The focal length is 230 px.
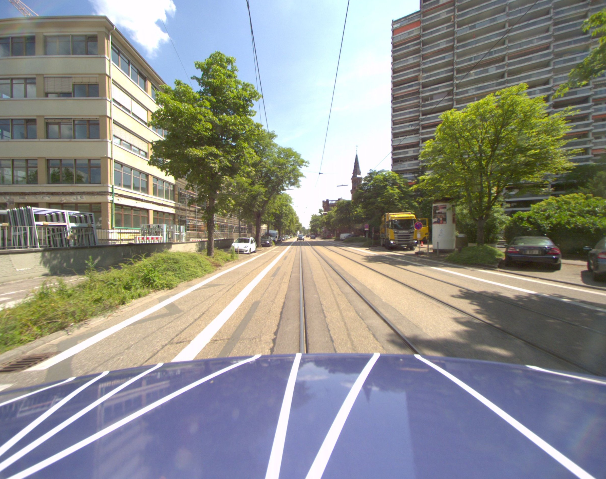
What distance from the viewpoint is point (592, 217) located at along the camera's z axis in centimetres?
1514

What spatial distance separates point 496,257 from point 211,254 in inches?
657

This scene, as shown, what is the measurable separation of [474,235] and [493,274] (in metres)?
14.0

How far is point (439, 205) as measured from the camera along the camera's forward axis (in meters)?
17.9

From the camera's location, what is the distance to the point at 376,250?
25.6 meters

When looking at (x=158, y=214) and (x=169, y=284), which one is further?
(x=158, y=214)

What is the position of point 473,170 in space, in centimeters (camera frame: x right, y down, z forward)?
(1101, -443, 1507)

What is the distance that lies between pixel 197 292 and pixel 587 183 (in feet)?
165

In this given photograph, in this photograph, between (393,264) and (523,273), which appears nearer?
(523,273)

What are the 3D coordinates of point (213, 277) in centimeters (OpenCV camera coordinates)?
(-369, 155, 940)

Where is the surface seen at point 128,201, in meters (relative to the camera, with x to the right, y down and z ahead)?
(-18.23, -3.96, 23.67)

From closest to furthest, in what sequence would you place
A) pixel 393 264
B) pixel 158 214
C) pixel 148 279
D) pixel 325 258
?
pixel 148 279 → pixel 393 264 → pixel 325 258 → pixel 158 214

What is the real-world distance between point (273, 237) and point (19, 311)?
3317cm

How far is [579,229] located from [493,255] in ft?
15.2

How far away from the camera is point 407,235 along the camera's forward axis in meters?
21.8

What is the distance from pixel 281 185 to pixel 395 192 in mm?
14678

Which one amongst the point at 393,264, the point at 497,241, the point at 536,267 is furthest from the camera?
the point at 497,241

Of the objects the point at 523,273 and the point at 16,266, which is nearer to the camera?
the point at 16,266

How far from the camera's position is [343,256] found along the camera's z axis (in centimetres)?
1818

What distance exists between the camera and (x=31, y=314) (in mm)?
4340

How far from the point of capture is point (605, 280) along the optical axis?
7.31 metres

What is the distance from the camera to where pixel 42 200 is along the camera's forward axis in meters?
21.1

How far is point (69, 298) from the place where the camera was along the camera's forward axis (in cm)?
504
